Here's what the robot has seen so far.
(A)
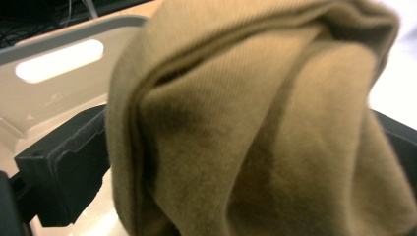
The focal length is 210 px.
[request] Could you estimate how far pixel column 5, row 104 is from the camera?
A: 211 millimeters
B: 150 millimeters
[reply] A
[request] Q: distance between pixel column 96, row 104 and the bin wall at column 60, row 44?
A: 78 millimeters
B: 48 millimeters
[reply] A
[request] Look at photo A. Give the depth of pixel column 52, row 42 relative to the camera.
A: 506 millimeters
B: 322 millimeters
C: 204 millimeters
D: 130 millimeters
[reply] C
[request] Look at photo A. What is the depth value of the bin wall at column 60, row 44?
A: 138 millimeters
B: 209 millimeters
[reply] B
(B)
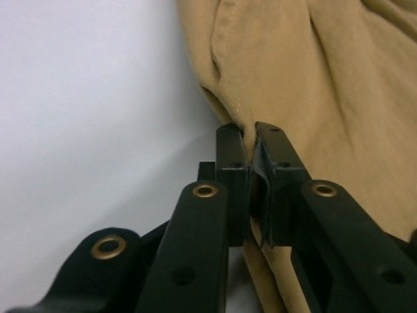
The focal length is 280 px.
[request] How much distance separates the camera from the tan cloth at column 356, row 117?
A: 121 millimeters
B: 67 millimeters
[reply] A
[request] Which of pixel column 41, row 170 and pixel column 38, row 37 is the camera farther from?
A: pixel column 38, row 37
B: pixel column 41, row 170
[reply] A
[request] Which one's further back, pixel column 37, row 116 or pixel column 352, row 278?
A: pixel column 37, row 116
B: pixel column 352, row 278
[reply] A
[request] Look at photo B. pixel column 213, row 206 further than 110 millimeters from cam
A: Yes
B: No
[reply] B
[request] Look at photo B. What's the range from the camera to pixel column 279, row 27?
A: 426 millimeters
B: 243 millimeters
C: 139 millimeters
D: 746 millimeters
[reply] C
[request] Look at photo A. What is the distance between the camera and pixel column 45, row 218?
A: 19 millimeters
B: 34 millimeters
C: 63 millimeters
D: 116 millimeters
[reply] C
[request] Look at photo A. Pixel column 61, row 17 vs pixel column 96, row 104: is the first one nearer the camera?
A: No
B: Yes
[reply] A
